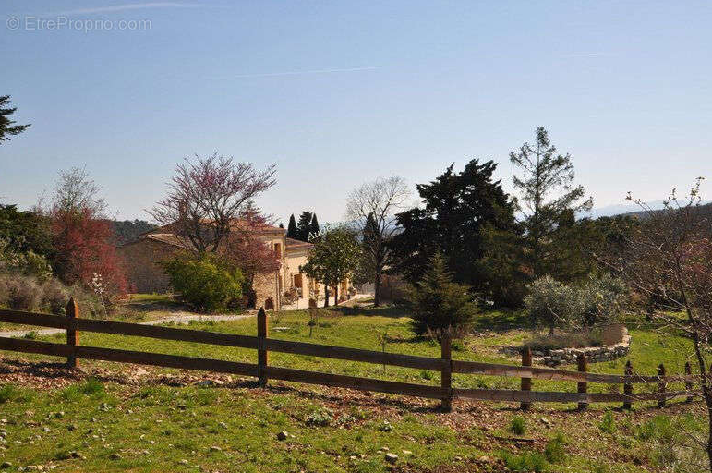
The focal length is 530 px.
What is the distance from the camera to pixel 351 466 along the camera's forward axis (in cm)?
644

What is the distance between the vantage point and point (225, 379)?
9.67 metres

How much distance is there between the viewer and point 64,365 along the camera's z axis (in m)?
9.76

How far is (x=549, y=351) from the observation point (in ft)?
62.1

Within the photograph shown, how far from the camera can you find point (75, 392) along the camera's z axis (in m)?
8.20

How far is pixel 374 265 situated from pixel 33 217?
36.6 m

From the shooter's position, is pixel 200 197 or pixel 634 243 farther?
pixel 200 197

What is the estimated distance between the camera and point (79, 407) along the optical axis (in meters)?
7.75

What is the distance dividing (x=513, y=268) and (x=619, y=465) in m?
27.2

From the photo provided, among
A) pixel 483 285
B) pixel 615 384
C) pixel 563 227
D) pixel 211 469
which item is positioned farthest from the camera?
pixel 483 285

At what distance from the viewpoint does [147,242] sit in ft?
121

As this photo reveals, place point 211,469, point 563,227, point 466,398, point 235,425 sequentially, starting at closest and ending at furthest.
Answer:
1. point 211,469
2. point 235,425
3. point 466,398
4. point 563,227

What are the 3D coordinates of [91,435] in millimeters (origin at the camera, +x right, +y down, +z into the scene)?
(-3310, 2495, 6696)

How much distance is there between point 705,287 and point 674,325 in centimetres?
130

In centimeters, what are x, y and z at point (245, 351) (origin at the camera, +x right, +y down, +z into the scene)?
(-286, 297, 1376)

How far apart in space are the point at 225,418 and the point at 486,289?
35.1 m

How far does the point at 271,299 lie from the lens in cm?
3795

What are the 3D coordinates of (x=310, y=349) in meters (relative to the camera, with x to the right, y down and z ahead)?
(-0.76, 1.90, 8.92)

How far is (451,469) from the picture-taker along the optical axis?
669 centimetres

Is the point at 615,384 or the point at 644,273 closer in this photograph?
the point at 644,273

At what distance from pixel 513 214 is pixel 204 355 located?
27860 mm

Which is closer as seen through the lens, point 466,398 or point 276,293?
point 466,398

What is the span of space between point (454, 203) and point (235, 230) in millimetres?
17124
